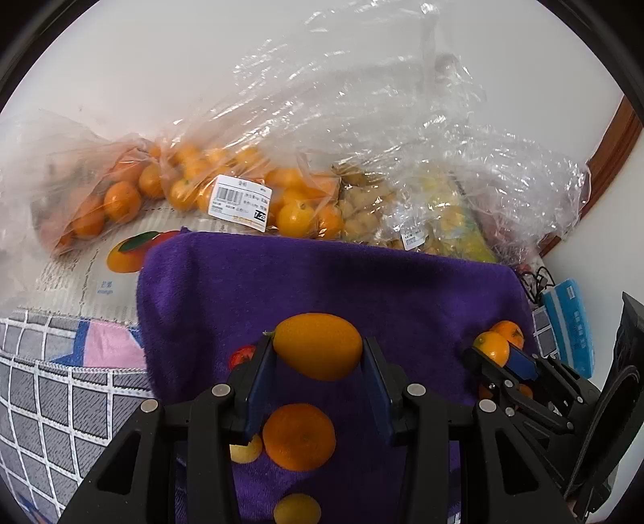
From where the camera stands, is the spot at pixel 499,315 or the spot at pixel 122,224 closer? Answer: The spot at pixel 122,224.
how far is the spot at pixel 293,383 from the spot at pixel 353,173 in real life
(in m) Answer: 0.191 meters.
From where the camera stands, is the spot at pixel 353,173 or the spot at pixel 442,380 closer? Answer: The spot at pixel 442,380.
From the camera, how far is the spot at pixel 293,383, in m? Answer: 0.150 meters.
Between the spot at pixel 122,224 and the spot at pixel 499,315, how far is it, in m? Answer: 0.404 meters.
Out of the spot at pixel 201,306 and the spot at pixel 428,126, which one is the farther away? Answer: The spot at pixel 428,126.
